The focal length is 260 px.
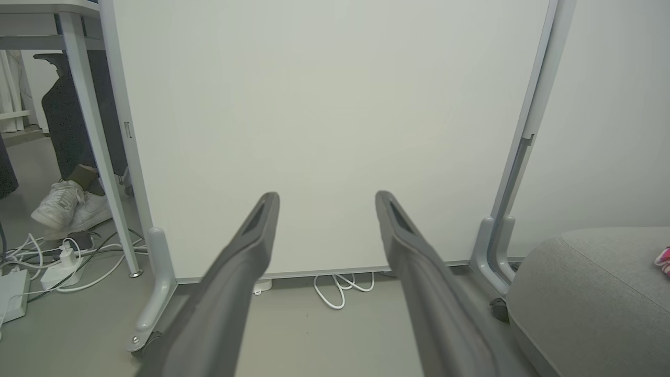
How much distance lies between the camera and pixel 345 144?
64.2 centimetres

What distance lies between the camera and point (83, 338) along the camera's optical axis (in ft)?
1.969

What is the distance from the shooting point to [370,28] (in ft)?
1.822

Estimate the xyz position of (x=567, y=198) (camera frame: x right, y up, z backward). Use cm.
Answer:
(75.7, -5.8, -80.9)

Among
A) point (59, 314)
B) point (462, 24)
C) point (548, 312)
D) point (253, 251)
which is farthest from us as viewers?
point (59, 314)

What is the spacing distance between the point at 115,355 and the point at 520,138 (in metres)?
1.179

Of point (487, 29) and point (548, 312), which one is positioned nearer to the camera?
point (548, 312)

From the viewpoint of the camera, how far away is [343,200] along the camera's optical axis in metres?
0.697

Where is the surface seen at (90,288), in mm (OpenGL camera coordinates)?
(-753, -331, -752)

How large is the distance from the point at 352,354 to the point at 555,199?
30.90 inches

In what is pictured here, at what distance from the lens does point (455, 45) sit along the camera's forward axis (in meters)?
0.594

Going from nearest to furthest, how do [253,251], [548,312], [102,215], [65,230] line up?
[253,251] → [548,312] → [65,230] → [102,215]

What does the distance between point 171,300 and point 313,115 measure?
2.194 feet

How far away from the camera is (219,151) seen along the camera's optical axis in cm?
60.3

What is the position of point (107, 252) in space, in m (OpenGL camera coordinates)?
(-0.843, -0.264, -0.915)

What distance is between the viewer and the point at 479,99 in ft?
2.138

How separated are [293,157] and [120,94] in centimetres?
39.2

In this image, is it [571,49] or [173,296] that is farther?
[173,296]

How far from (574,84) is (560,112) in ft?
0.258

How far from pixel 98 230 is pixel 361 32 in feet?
4.126

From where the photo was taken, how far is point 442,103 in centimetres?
64.1

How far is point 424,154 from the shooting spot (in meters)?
0.685

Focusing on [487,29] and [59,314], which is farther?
[59,314]
